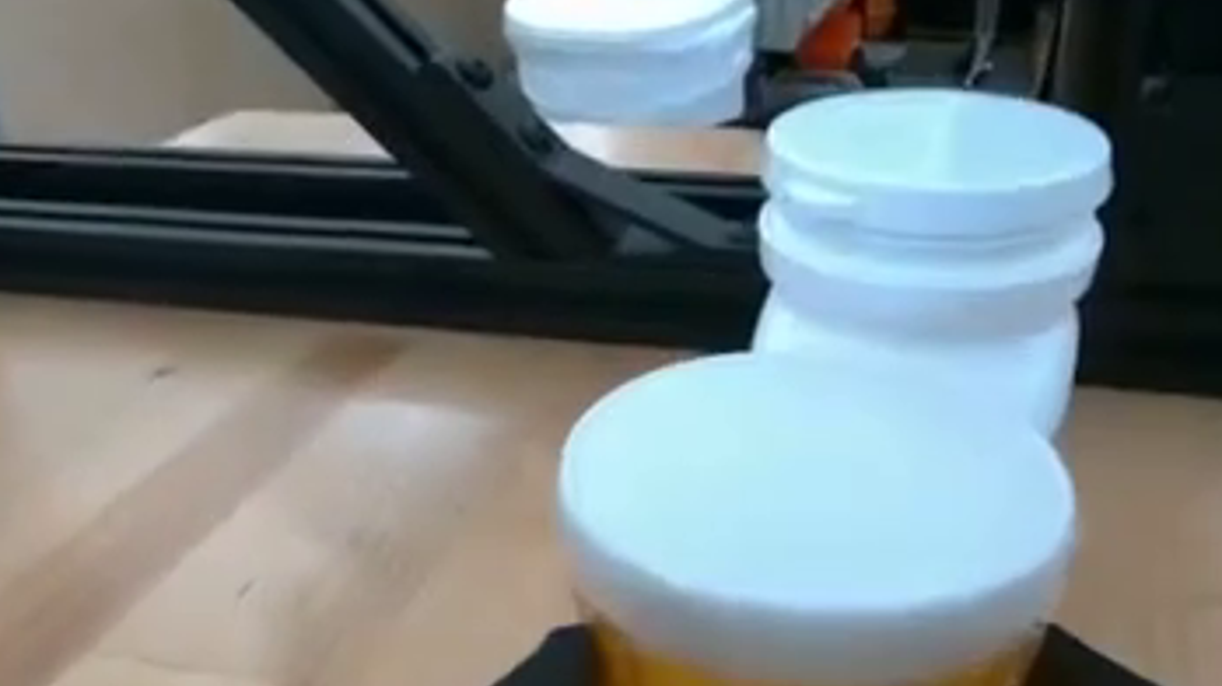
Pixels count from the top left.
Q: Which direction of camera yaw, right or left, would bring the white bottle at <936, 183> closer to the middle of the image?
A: right
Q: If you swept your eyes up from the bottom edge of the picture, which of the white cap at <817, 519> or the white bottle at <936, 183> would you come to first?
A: the white cap
